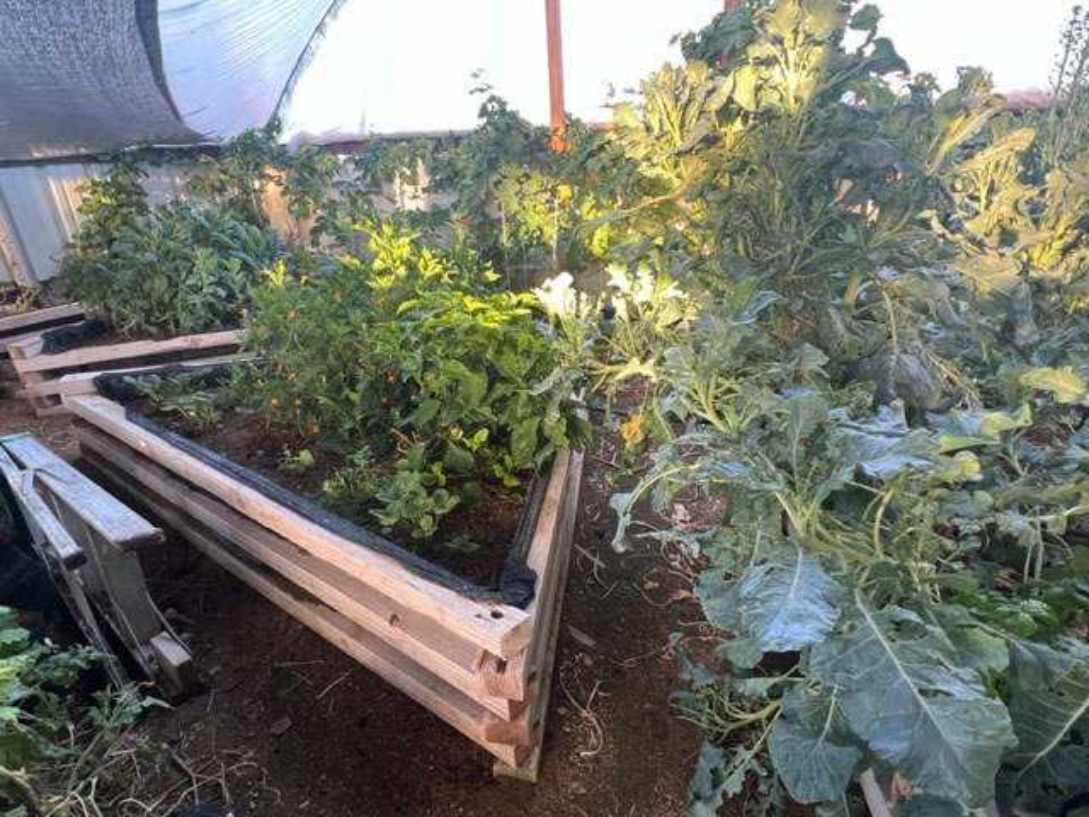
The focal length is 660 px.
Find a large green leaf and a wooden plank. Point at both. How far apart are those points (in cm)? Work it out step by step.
Large green leaf: pixel (916, 702), depth ≈ 90.1 cm
Wooden plank: pixel (324, 542), depth ≈ 180.6 cm
Offset across the image ≈ 111.9 cm
Depth offset = 180.6 − 90.1 = 90.5 cm
Distance = √(offset across the image² + depth offset²) = √(111.9² + 90.5²) = 143.9 cm
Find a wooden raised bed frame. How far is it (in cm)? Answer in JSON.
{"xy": [366, 582], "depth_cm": 173.6}
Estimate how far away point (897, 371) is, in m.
1.49
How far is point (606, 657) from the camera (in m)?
2.02
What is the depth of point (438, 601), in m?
1.55
